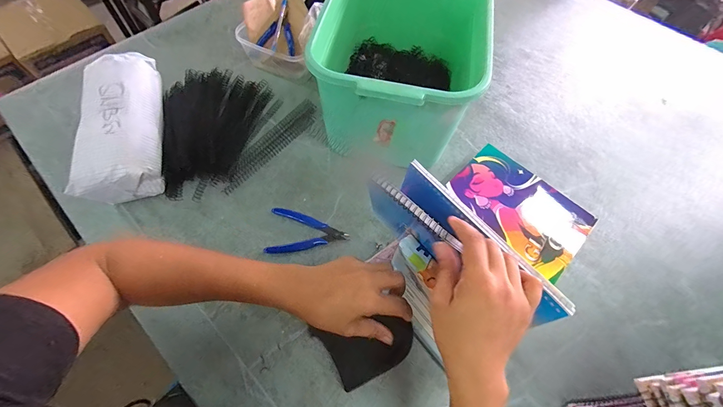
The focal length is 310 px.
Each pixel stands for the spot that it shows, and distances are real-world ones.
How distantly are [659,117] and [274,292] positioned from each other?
821 mm

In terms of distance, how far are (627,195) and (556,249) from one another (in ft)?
0.738

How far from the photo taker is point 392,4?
59.6 cm

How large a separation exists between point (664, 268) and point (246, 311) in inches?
24.66

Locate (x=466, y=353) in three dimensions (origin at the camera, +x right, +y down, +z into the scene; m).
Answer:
(0.080, 0.114, 0.238)

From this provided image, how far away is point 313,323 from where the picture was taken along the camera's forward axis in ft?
0.979

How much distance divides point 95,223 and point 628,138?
3.167 ft

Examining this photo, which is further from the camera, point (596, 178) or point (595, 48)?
point (595, 48)

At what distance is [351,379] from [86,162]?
0.466 m

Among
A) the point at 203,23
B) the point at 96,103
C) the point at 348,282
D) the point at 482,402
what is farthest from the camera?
the point at 203,23

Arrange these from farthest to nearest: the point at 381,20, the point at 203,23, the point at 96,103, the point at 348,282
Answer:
the point at 203,23, the point at 381,20, the point at 96,103, the point at 348,282

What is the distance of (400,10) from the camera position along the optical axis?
60.5 cm

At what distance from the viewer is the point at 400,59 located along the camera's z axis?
2.138 feet

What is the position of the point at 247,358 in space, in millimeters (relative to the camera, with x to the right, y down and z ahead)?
(-148, 201, 406)

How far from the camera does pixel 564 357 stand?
0.414m

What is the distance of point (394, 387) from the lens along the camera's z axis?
38.9 centimetres

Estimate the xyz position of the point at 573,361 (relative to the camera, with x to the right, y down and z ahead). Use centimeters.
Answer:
(27.8, 20.8, 41.1)

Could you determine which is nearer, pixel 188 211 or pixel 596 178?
pixel 188 211

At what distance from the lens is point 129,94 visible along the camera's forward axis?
1.644ft

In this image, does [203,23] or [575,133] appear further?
[203,23]

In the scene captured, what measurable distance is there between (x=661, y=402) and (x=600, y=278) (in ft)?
0.722

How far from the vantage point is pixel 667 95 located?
675mm

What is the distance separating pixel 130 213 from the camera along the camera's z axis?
502mm
